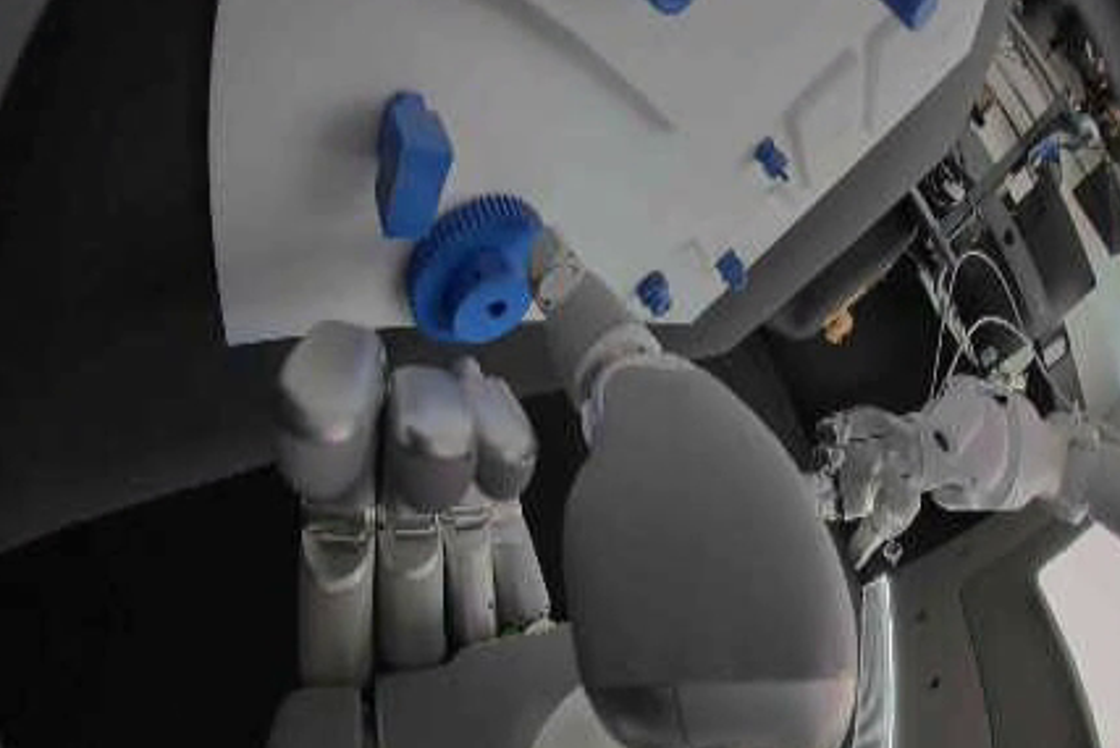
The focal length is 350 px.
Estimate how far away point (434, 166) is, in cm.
6.6
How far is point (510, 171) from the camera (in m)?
0.11
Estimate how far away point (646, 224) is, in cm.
17.2
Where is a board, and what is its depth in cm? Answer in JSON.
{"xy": [541, 32], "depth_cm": 7.2}
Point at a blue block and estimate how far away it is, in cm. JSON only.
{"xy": [410, 158], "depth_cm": 6.2}
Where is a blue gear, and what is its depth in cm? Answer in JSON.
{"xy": [473, 269], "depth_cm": 11.7}
